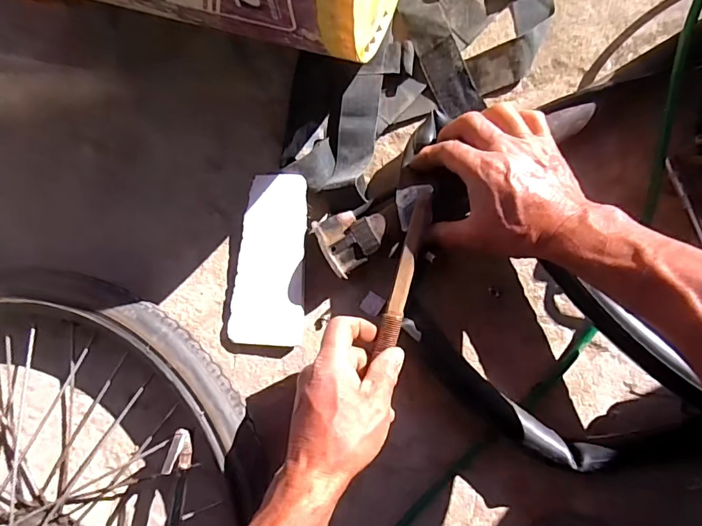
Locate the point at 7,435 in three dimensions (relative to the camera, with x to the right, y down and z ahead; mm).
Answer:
(-395, 199, 516)

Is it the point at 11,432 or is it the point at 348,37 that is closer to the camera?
the point at 348,37

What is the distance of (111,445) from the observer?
0.496 meters

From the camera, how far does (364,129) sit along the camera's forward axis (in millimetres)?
446

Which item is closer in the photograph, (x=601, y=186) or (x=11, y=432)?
(x=601, y=186)

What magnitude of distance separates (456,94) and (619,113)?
0.149 m

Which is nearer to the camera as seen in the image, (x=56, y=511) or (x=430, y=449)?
(x=430, y=449)

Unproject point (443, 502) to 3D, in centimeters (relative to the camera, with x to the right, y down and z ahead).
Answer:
(9.0, 23.4, 43.8)

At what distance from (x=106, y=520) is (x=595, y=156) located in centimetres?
63.6

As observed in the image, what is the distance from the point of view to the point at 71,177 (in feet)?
1.656

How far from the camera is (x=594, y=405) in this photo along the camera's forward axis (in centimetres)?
42.0

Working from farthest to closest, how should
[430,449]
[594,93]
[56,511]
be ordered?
[56,511] > [430,449] > [594,93]

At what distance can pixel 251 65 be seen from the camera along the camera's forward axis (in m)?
0.488

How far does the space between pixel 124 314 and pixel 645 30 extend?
573 millimetres

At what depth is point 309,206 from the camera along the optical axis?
458 mm

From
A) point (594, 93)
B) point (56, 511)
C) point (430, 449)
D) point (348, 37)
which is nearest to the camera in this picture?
point (348, 37)

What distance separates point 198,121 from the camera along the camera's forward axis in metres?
0.496

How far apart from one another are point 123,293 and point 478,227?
0.353 meters

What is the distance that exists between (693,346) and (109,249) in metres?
0.533

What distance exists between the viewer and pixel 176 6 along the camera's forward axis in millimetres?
347

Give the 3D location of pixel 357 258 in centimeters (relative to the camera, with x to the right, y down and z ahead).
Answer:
(0.6, -0.4, 42.4)

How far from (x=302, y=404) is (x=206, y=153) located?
0.295m

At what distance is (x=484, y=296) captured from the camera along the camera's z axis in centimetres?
43.5
